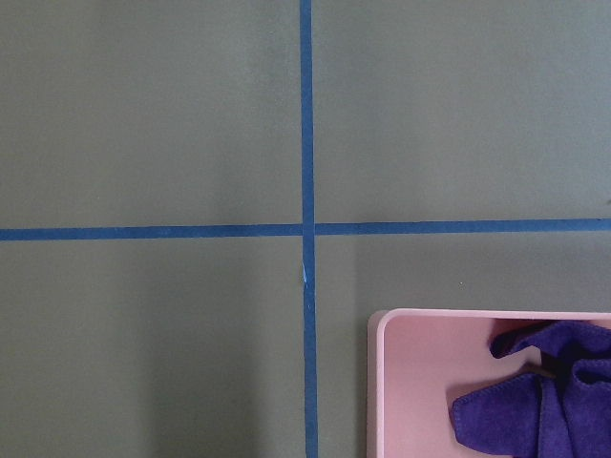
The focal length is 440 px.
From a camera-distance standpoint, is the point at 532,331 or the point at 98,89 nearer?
the point at 532,331

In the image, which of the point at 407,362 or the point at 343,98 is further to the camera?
the point at 343,98

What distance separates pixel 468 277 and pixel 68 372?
0.337 meters

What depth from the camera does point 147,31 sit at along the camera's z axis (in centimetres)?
38.6

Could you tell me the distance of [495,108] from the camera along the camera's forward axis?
1.249 feet

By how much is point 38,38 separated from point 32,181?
0.127m

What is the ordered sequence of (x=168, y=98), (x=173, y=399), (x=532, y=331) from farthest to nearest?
1. (x=168, y=98)
2. (x=173, y=399)
3. (x=532, y=331)

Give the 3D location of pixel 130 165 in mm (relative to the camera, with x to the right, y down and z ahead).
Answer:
(-149, -53, 374)

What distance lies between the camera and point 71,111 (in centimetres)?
37.8

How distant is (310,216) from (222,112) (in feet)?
0.385

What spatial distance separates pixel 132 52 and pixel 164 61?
0.030 meters

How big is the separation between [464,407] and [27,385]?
34.9cm

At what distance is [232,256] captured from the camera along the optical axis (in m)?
0.368

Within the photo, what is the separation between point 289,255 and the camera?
0.368 metres

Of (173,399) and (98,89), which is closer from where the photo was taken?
(173,399)

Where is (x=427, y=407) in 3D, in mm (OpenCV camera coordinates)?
(96, 144, 353)

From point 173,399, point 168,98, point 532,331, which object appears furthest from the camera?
point 168,98

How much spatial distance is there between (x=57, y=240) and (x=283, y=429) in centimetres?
24.2

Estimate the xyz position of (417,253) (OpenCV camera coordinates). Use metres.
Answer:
(0.093, 0.022, 0.369)

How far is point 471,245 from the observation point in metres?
0.369

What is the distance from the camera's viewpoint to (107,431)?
0.354 metres

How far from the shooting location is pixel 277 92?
0.381 m

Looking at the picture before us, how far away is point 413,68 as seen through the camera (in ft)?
1.259
